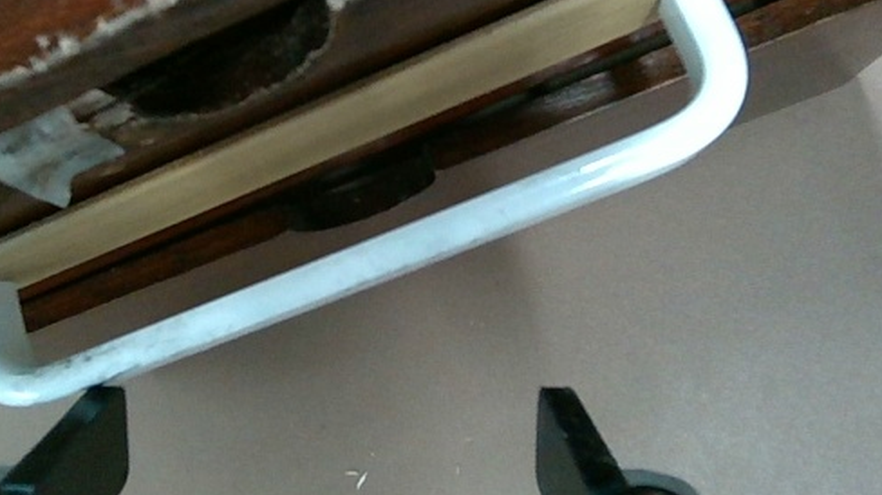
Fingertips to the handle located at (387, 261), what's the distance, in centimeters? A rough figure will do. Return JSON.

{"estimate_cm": 6}

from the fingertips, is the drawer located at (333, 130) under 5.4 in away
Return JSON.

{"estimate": true}

